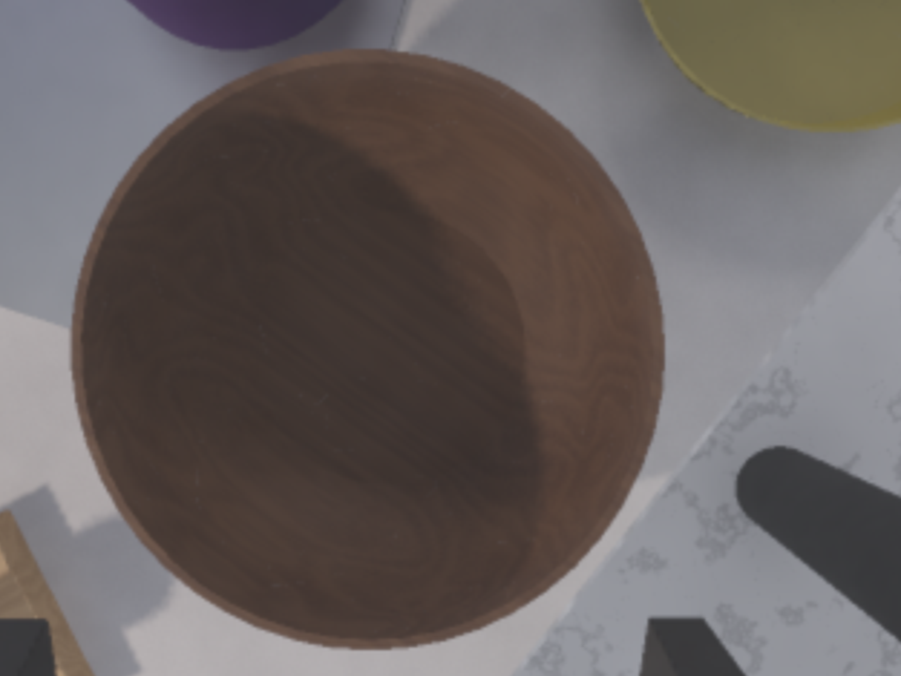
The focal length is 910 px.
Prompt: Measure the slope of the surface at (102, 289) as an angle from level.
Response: 87°

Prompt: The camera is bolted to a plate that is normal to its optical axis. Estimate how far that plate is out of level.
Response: 3°

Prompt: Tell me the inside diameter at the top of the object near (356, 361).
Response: 4.8 inches

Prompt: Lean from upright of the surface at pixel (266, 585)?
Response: 8°

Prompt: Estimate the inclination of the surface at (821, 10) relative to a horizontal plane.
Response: 0°

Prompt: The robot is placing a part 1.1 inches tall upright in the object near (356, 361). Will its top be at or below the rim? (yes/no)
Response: yes

